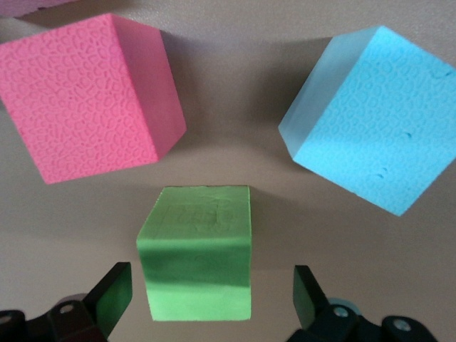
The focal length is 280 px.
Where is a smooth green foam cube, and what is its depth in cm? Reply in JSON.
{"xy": [194, 242], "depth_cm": 13.7}
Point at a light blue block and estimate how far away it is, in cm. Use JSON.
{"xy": [369, 121], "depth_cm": 10.9}
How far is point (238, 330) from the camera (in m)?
0.248
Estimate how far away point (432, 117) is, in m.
0.107
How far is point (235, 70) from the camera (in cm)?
16.1
